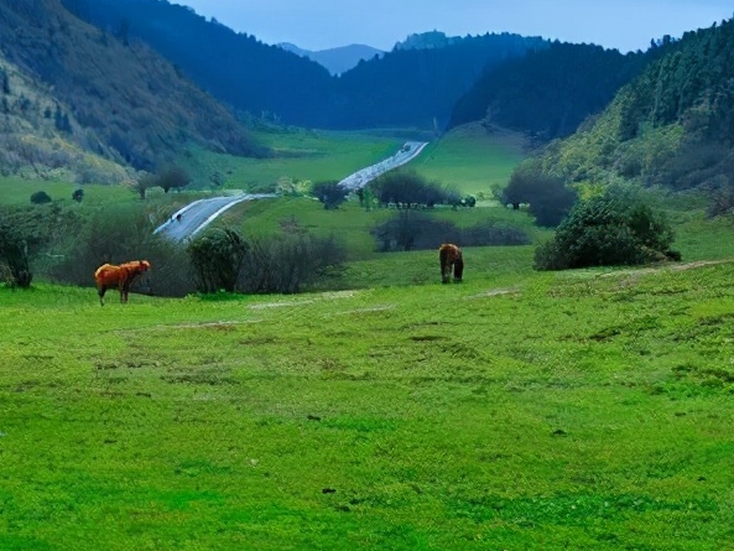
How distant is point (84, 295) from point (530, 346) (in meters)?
32.8

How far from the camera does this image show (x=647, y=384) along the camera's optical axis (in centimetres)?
3862

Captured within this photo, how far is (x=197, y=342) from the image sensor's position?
156ft

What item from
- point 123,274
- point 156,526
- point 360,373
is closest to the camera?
point 156,526

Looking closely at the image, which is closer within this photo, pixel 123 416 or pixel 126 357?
pixel 123 416

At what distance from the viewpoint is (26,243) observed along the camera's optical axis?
2933 inches

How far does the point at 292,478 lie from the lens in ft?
93.2

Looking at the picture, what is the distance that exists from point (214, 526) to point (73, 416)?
1019 cm

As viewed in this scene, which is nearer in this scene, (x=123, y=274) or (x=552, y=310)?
(x=552, y=310)

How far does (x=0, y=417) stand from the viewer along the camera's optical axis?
3299 cm

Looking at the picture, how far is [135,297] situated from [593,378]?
35.3m

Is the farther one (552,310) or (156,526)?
(552,310)

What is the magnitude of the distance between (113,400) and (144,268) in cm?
3148

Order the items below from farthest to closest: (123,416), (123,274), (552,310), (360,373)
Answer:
(123,274) > (552,310) > (360,373) > (123,416)

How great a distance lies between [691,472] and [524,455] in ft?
10.6

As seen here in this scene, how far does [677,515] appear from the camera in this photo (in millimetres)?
26381

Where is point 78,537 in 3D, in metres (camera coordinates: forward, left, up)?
(23.13, 4.47, -4.08)

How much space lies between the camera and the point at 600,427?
33.8m

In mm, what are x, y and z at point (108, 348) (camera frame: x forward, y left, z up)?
(45399, 7813, -2201)

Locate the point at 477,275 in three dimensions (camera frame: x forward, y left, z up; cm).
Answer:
(8017, -567, -3)

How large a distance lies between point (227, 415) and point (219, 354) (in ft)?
32.5

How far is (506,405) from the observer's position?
3647cm

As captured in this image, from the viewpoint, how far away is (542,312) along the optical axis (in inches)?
2056
